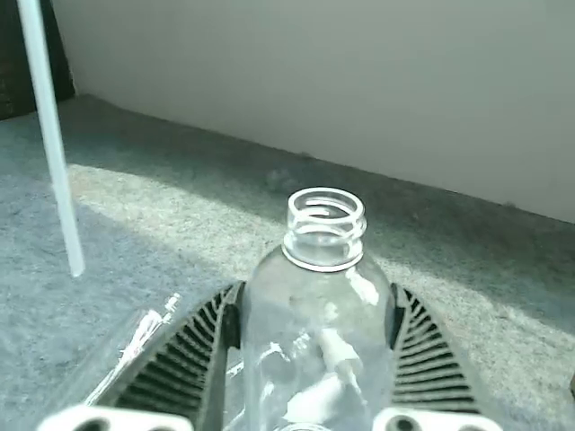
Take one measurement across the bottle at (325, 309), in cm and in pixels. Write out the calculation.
Physical size: about 4.3 cm
Endpoints: (243, 309), (393, 309)
Size in the image = 393 - 243 = 150 px
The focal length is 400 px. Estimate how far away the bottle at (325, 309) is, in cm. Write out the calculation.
Distance from the camera = focal length * physical size / size in the image = 400 * 4.3 / 150 = 11.5 cm
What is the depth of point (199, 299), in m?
0.315
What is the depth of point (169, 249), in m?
0.366
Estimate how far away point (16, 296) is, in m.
0.313
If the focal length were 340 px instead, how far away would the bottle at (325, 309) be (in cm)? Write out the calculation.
Distance from the camera = focal length * physical size / size in the image = 340 * 4.3 / 150 = 9.7 cm
